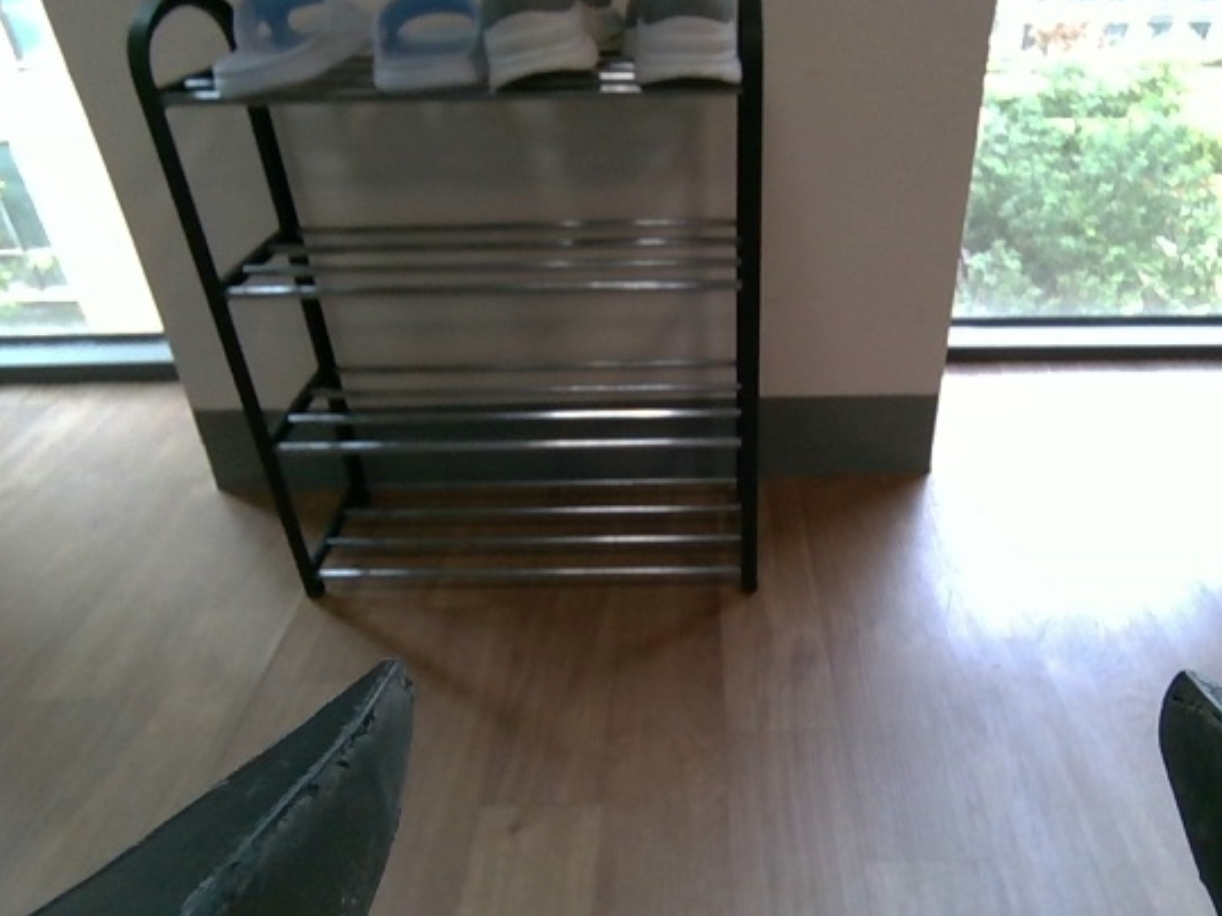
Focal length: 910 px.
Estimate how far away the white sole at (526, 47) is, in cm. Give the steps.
Physical size ≈ 7.5 cm
Edges: (489, 55), (588, 34)
Size in pixels = √((588 - 489)² + (55 - 34)²) = 101 px
Distance = focal length × physical size / size in pixels = 910 × 7.5 / 101 = 67.6 cm
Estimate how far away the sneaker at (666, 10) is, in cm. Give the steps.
Physical size ≈ 7.9 cm
Edges: (629, 10), (733, 10)
Size in pixels = 733 - 629 = 104 px
Distance = focal length × physical size / size in pixels = 910 × 7.9 / 104 = 69.1 cm
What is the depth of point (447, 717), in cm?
81.9
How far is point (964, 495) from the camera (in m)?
1.107
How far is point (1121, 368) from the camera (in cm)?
139.9
